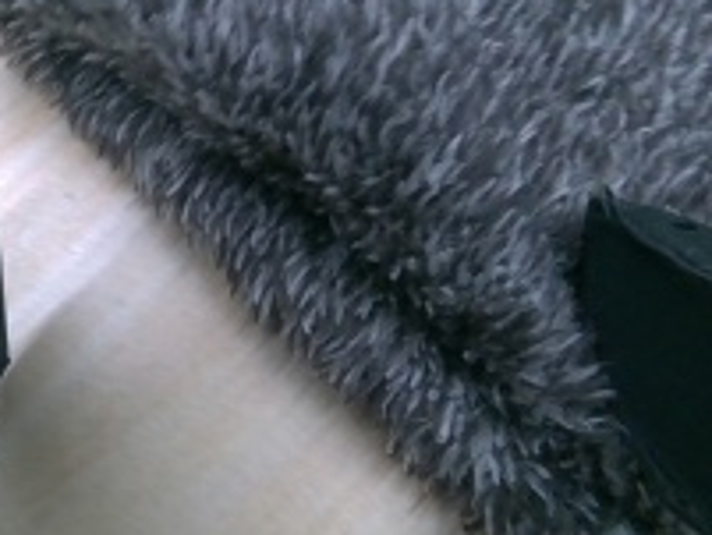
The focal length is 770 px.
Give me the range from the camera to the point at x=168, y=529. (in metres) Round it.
0.10
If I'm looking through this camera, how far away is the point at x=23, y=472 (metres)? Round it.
0.10
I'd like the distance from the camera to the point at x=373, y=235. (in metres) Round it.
0.09
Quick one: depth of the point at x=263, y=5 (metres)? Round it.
0.10
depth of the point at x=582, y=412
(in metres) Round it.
0.09
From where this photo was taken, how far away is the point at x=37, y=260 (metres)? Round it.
0.11
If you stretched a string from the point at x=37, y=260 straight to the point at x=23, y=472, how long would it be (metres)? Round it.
0.03
